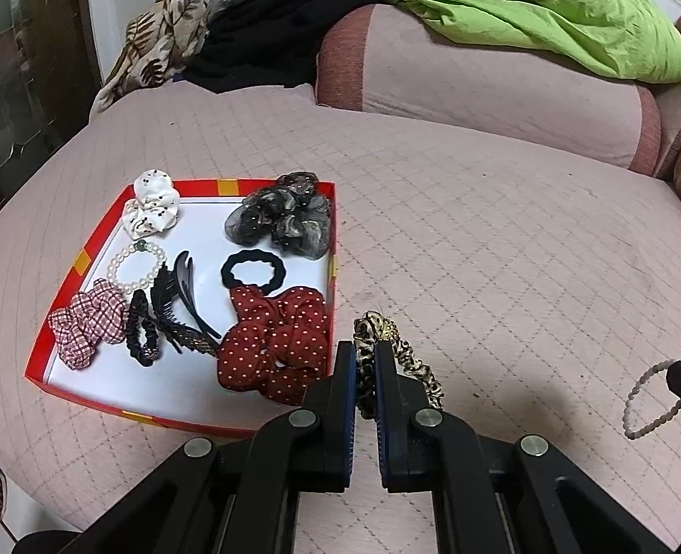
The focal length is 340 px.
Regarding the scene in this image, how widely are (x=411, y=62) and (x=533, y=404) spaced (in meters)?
0.59

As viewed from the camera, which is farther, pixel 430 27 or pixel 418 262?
pixel 430 27

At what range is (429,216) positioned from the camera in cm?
37.4

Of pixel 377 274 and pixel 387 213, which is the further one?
pixel 387 213

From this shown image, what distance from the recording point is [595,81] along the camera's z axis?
464mm

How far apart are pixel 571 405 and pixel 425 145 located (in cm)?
42.0

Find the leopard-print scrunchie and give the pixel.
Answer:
(384,336)

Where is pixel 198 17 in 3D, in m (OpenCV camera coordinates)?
(-0.345, -0.590, 0.564)

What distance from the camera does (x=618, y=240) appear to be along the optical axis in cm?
36.1

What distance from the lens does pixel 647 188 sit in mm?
473

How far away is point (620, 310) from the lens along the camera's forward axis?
0.29 metres

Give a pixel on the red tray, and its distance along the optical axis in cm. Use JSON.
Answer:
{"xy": [87, 258], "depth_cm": 28.6}

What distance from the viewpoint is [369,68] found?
55.1cm

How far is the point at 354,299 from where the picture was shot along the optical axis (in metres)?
0.30

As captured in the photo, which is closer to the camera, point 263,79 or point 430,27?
point 430,27

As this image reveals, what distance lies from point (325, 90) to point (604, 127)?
597 millimetres

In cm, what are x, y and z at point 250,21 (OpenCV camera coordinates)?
(-21.0, -55.2, 56.9)

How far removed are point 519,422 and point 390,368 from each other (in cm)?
18.6

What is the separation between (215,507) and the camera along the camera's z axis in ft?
0.19
